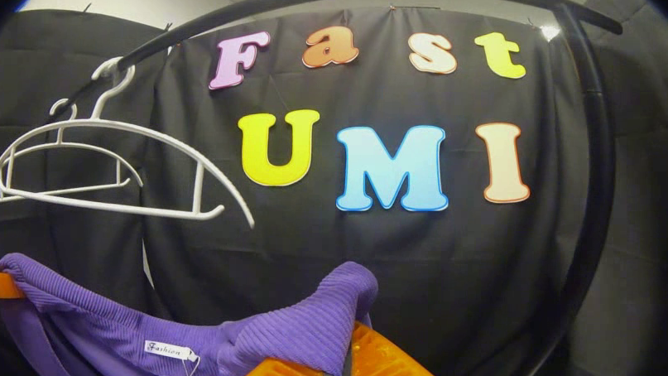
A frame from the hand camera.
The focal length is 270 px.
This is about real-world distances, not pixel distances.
The estimated distance from the spot at pixel <362, 54> to the spot at pixel <233, 99> is 61.0 centimetres.
The estimated distance from the spot at pixel <328, 148> to the spot at pixel <373, 70> is 41.8 centimetres.
The estimated distance from the spot at pixel <286, 243> to the spot at pixel <211, 133> is 65.0 centimetres.
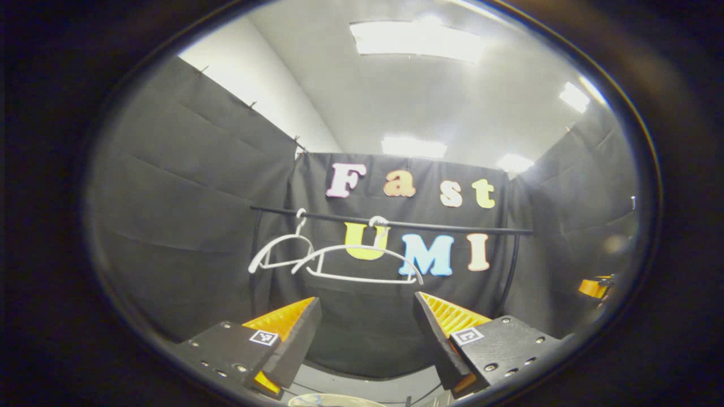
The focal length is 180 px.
The estimated distance from the dark rail seen at <452, 228> to the spot at pixel <322, 327> is 119.8 centimetres.
The estimated distance from the spot at pixel <294, 144> to the spot at pixel <315, 245> is 116.3 centimetres.
The estimated distance from the spot at pixel <224, 220> to the spot at pixel <343, 100> is 263.2 centimetres.
